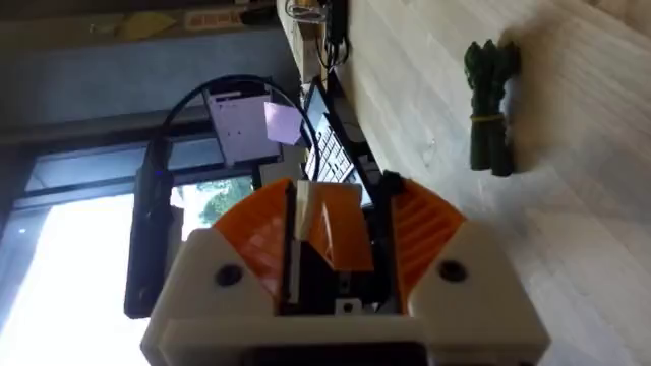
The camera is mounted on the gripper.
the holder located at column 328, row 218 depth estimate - 7.6 inches
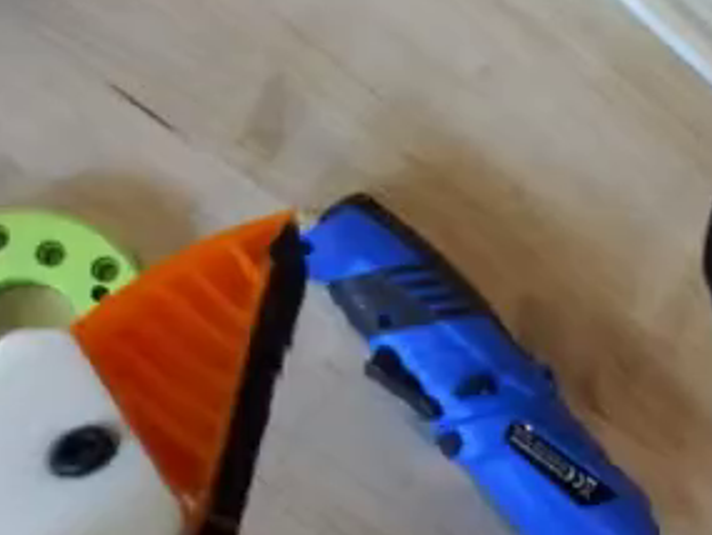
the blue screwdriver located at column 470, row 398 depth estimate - 13.1 inches
